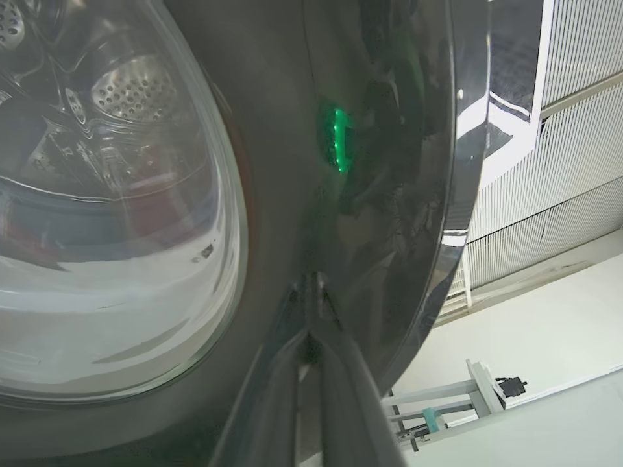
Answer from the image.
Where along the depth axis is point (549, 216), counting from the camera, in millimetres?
1738 millimetres

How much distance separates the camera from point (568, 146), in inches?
54.9 inches

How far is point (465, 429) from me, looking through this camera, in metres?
1.096 metres

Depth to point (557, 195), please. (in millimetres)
1621 millimetres

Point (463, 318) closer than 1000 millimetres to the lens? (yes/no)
no

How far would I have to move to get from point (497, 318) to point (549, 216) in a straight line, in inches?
28.1 inches

